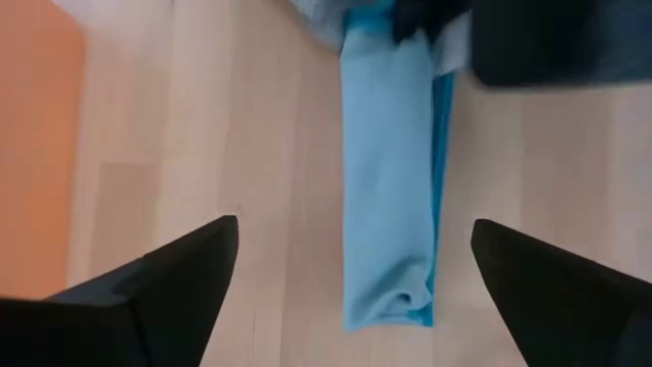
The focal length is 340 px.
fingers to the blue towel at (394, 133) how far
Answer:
~4.0 inches
